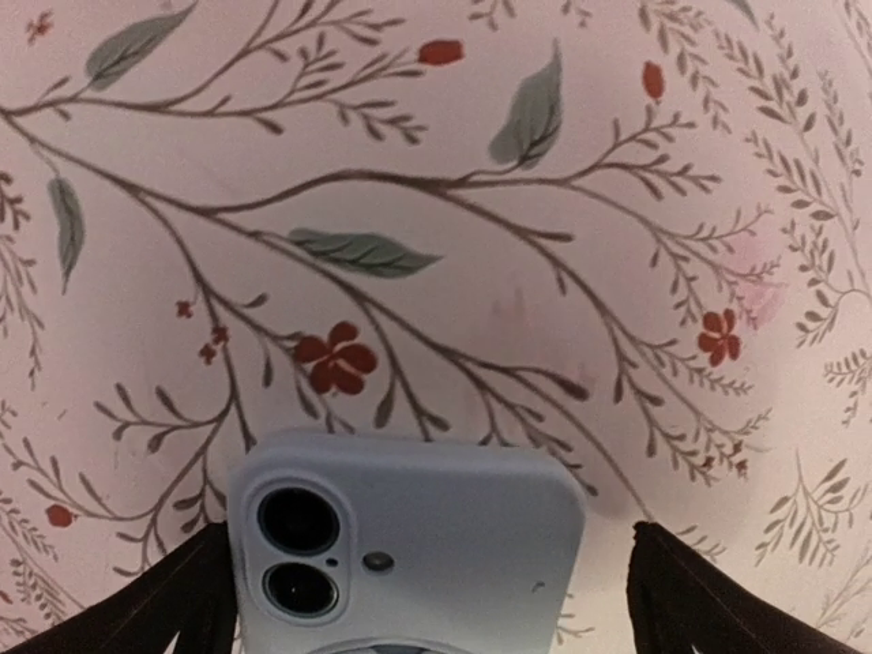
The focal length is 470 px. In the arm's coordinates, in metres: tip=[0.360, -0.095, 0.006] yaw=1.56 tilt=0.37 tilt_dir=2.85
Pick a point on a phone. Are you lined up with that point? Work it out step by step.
Phone: at (376, 545)
Going straight down, the gripper lands at: (433, 555)
Error right in the image ≈ -0.012 m
Error up in the image ≈ 0.006 m
Image right, in the arm's axes = (cos(yaw), sin(yaw)) = (cos(1.56), sin(1.56)) = (0.011, 1.000)
Image up, in the arm's axes = (-sin(yaw), cos(yaw)) = (-1.000, 0.011)
Move = error right · image right + error up · image up = -0.012 · (0.011, 1.000) + 0.006 · (-1.000, 0.011) = (-0.006, -0.012) m
Target = tip + move = (0.360, -0.095) + (-0.006, -0.012) = (0.354, -0.107) m
Length of the move = √((-0.006)² + (-0.012)²) = 0.013 m
Lined up (within 0.02 m)? 0.013 < 0.02, so yes
